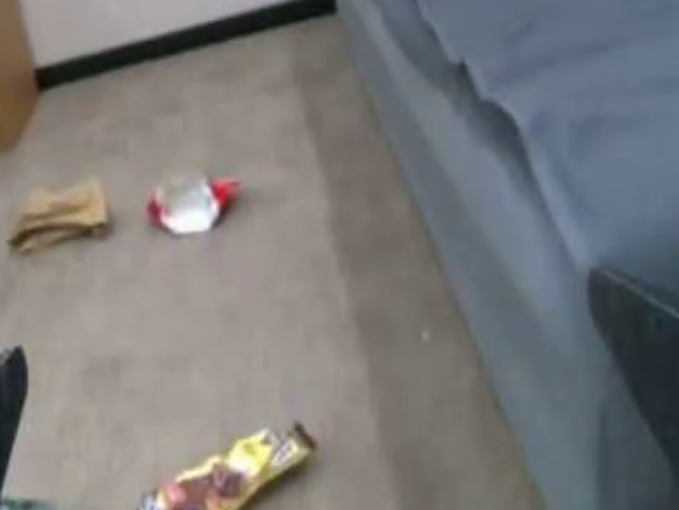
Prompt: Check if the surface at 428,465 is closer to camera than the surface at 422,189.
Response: yes

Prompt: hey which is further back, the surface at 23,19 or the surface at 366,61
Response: the surface at 23,19

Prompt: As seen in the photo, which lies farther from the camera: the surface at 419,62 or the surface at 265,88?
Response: the surface at 265,88

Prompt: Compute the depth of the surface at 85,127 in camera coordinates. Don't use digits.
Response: one hundred fifty-five centimetres

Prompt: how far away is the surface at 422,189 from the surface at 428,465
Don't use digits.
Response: thirty centimetres

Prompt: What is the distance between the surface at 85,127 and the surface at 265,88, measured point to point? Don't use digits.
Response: forty-one centimetres

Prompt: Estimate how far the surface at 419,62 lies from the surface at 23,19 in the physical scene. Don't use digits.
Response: one hundred thirty-five centimetres

